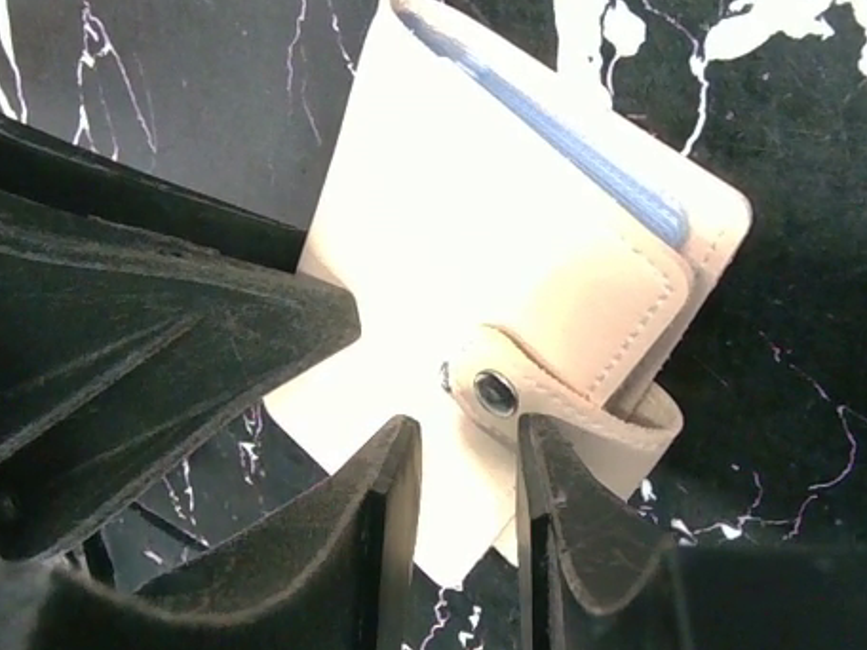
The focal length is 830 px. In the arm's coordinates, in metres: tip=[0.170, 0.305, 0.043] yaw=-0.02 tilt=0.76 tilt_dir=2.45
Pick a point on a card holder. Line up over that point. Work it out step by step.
Card holder: at (525, 287)
Spot straight below the gripper: (490, 414)
Gap right in the image ≈ 0.005 m
Gap up in the image ≈ 0.026 m
Image right, in the arm's axes = (cos(yaw), sin(yaw)) = (cos(-0.02), sin(-0.02)) = (1.000, -0.020)
Image up, in the arm's axes = (-sin(yaw), cos(yaw)) = (0.020, 1.000)
Move = gap right × image right + gap up × image up = 0.005 × (1.000, -0.020) + 0.026 × (0.020, 1.000) = (0.006, 0.026) m
Goal = tip + move = (0.170, 0.305) + (0.006, 0.026) = (0.176, 0.331) m
Length of the move = √(0.006² + 0.026²) = 0.027 m
Lined up before moving (within 0.02 m)? 0.027 ≥ 0.02, so no
